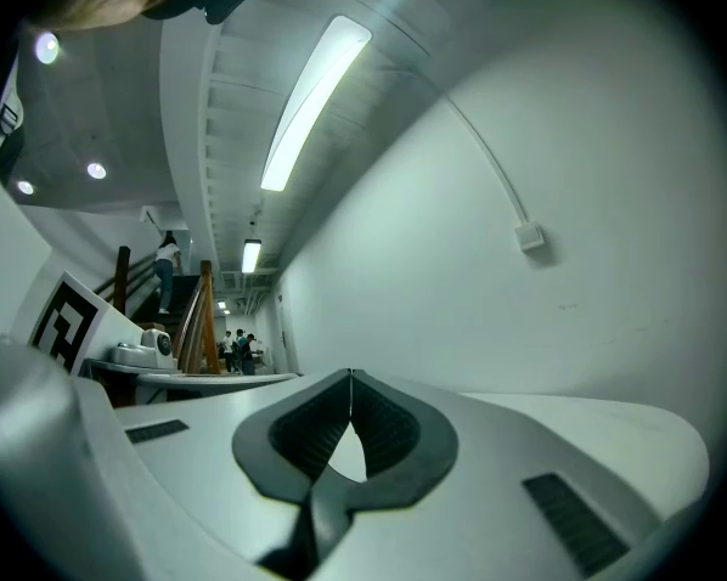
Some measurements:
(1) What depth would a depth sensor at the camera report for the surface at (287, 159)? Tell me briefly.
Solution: Around 0.99 m.
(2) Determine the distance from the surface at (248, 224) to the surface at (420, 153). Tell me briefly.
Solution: Around 2.23 m, point to point.
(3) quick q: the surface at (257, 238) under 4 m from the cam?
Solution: Yes
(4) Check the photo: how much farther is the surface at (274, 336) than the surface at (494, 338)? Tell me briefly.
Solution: Around 3.22 m, I think.
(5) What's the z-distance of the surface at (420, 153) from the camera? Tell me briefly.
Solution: Approximately 0.85 m.
